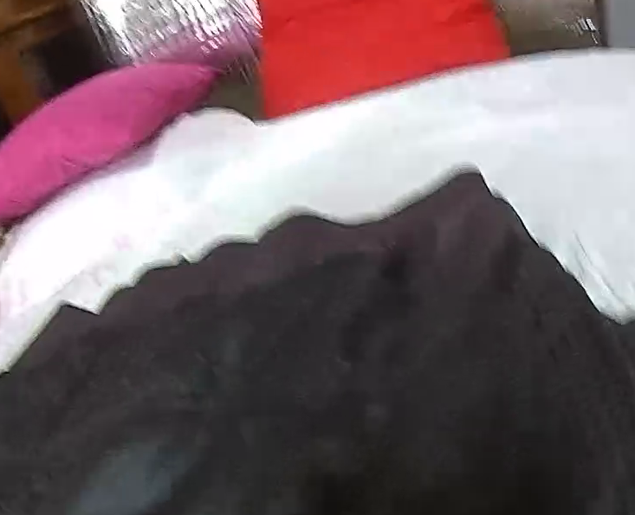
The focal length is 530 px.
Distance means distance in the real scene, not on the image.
* **pixel x=512, y=138–pixel x=430, y=305 distance:** 27.7 cm.
* **lens-to-pixel x=291, y=183 distance:** 53.9 cm.
* **pixel x=320, y=209–pixel x=219, y=349 distance:** 24.4 cm.
* **depth of pixel x=512, y=138:** 42.6 cm.
* **distance from camera to pixel x=430, y=305:** 20.6 cm.
